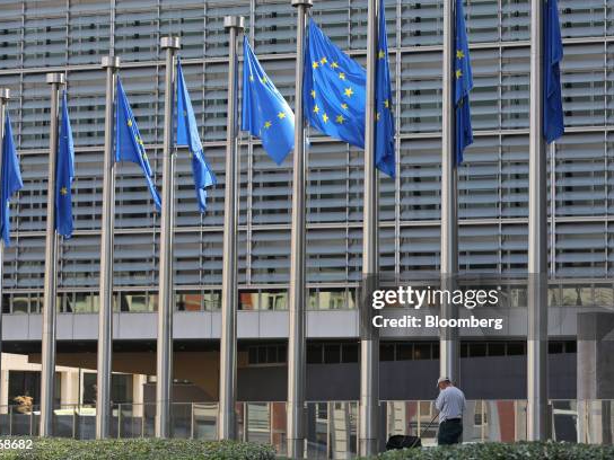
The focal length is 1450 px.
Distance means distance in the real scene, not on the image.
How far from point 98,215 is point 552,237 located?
18053 millimetres

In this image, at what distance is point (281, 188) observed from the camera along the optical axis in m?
56.5

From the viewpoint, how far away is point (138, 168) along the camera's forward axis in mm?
58298

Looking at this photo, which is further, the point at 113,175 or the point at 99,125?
the point at 99,125

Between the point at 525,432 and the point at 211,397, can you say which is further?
the point at 211,397

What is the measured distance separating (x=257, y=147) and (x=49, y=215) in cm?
1637

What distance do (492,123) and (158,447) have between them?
27.8m

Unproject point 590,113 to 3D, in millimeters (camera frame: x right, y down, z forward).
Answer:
(10554, -4343, 54138)

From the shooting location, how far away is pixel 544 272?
3229 centimetres

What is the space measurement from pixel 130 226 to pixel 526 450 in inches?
1508

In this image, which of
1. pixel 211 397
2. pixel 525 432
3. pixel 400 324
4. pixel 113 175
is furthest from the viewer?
pixel 211 397

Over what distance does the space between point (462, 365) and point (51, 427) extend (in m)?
19.1

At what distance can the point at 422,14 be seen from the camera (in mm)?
56064

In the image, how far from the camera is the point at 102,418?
4055cm

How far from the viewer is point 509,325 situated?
177ft

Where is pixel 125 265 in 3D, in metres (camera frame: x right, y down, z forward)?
(-7.18, 1.41, 57.61)

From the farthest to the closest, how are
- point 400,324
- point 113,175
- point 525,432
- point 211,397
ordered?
point 211,397
point 400,324
point 113,175
point 525,432

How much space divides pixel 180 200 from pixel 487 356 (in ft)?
44.4

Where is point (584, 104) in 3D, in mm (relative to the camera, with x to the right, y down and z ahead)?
(10308, -4682, 54167)

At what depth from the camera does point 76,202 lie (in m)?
58.8

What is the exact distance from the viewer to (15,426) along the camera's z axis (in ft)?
145

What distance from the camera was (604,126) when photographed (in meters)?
54.0

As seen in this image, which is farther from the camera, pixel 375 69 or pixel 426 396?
pixel 426 396
